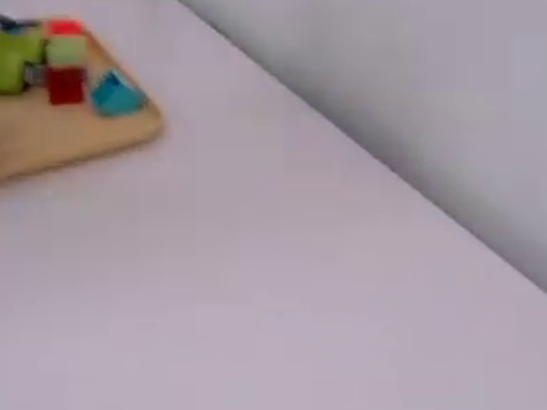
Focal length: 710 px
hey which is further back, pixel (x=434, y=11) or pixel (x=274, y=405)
Pixel (x=434, y=11)
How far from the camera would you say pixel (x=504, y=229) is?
515 millimeters
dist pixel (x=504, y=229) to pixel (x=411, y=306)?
114 millimeters
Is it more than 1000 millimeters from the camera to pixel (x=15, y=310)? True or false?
False
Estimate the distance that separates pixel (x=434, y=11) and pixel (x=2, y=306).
358 millimeters
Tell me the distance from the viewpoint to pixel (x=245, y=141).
587 millimeters
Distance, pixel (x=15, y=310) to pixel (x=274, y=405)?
167 millimeters
